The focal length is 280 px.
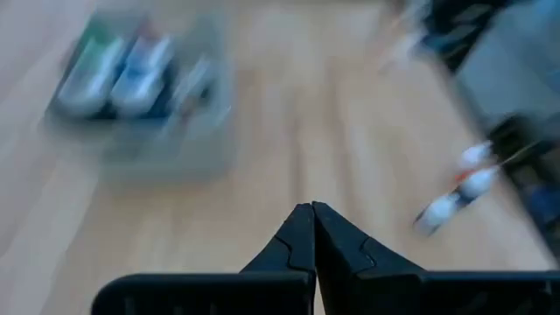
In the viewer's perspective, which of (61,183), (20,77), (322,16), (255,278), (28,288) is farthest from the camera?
(322,16)

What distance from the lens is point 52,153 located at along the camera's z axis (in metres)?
0.280

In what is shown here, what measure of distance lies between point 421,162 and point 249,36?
1.007ft

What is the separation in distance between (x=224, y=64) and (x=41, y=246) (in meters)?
0.279

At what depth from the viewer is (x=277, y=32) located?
45.0cm

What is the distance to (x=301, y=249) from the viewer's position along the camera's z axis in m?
0.069

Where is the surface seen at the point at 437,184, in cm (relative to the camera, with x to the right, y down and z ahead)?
(16.4, 2.5, 29.9)

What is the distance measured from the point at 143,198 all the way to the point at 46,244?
0.078 metres

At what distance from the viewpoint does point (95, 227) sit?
0.240 meters

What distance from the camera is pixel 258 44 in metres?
0.426

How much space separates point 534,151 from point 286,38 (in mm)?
345

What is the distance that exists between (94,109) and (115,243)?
0.110 metres

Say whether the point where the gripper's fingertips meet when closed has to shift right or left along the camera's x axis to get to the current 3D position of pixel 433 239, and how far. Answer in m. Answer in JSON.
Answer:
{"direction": "right", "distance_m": 0.130}

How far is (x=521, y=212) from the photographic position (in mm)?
287

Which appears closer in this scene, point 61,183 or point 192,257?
point 192,257

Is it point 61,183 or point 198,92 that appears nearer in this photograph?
point 61,183

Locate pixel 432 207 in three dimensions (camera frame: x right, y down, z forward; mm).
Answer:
(132, 41, 247)

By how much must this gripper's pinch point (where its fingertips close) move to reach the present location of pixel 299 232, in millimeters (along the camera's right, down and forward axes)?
(-5, 1, -31)

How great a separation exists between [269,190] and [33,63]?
350 millimetres

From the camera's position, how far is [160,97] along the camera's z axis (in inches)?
8.89

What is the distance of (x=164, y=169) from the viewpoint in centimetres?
26.2

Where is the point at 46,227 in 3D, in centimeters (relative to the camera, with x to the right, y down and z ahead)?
(-19.8, 5.6, 23.6)

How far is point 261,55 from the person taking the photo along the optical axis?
0.409 metres

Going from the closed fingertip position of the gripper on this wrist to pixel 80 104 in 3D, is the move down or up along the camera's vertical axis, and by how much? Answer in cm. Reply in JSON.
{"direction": "up", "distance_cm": 6.2}

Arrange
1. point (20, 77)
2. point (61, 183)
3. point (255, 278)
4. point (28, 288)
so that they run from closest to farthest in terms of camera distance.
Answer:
point (255, 278) → point (28, 288) → point (61, 183) → point (20, 77)

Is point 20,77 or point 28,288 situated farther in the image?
point 20,77

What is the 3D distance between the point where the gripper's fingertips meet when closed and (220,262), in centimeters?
15.1
